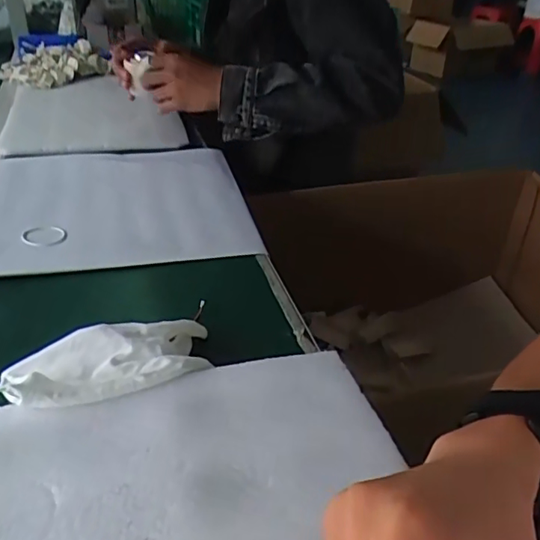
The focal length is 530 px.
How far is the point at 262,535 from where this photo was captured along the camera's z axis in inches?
11.56

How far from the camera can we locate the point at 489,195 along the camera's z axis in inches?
39.58

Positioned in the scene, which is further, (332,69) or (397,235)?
(397,235)

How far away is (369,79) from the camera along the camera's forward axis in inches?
31.40

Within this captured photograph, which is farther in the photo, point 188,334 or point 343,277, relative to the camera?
point 343,277

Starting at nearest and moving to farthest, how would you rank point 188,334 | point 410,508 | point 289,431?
point 410,508 < point 289,431 < point 188,334

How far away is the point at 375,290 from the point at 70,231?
70.9 cm

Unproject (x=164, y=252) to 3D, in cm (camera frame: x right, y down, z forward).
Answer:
(-11.3, -1.9, 57.2)

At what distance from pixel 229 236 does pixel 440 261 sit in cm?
61.7

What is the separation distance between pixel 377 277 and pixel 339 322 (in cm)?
13.0

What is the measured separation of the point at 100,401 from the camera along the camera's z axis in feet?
1.211

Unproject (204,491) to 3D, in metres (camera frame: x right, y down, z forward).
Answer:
(-0.038, 0.130, 0.313)

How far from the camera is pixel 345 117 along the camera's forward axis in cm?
78.8

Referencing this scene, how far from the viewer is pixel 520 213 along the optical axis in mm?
1031

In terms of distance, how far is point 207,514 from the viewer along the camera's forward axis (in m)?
0.301

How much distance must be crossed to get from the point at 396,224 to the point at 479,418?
0.747 meters

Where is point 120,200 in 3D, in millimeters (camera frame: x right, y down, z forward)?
(-174, -81, 622)

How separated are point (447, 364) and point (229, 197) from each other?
553 millimetres

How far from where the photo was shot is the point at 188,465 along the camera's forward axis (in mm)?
327

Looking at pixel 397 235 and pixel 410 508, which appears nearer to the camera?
pixel 410 508

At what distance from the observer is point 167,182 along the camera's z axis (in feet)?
2.256

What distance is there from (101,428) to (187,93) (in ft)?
1.918

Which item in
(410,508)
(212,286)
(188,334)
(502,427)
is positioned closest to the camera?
(410,508)
